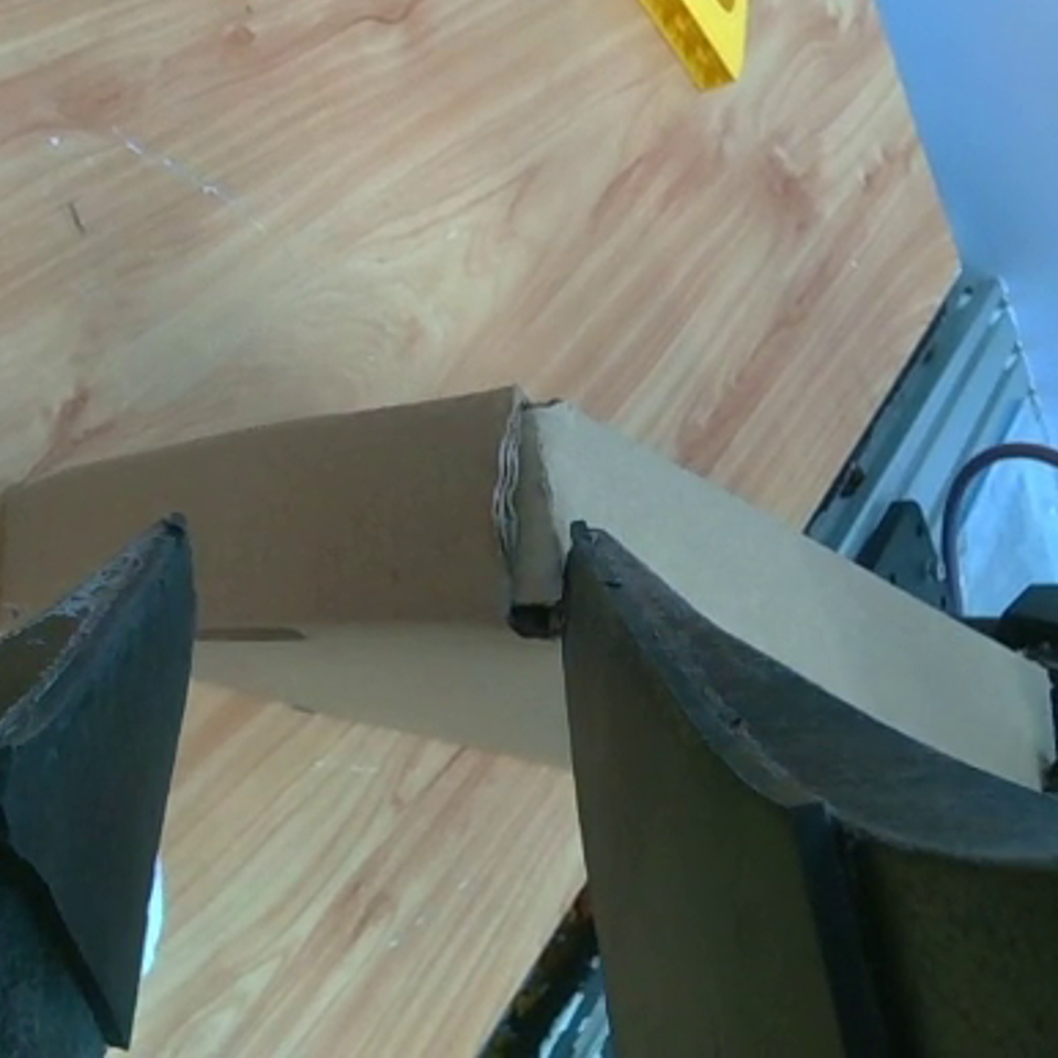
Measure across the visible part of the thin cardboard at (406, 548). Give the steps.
Real size ≈ 22.5 cm
Opposite edges: (57, 472), (1045, 688)
Size in pixels = √((1045 − 57)² + (688 − 472)²) = 1011 px
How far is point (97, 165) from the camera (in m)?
0.264
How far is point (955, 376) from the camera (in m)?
0.611
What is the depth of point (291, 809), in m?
0.282
